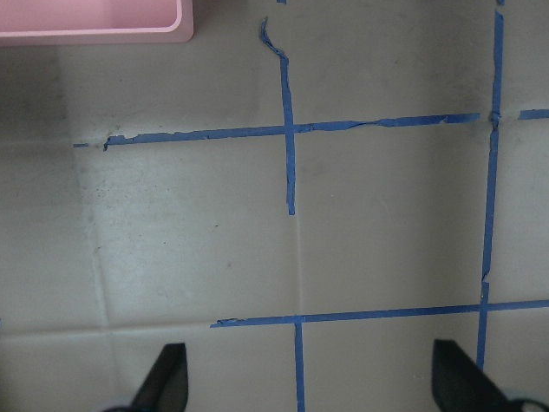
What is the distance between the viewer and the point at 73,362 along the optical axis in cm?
53.5

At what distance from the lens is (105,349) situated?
0.530 metres

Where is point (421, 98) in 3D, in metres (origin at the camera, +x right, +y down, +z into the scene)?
(0.168, -0.123, 0.456)

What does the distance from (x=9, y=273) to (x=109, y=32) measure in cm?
34.2

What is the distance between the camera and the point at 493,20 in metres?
0.436

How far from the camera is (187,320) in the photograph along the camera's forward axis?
0.520 meters

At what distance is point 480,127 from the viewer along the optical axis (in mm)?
463

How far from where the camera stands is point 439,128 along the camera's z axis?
46.3 cm

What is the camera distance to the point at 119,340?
527mm

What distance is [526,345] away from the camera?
0.526m

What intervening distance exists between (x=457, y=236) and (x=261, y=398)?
13.19 inches

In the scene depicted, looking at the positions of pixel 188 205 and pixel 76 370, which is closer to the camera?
pixel 188 205

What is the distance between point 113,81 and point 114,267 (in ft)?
0.733

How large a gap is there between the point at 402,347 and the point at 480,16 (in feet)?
1.347

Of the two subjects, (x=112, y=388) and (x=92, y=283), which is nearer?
(x=92, y=283)

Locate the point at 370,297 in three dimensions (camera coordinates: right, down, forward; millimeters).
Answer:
(123, 116, 511)

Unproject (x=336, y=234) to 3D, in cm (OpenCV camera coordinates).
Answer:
(7.6, 3.5, 49.3)

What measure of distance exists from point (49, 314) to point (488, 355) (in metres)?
0.578

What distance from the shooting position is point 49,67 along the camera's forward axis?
0.451 meters

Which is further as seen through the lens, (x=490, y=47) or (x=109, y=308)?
(x=109, y=308)

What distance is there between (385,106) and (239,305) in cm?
30.3
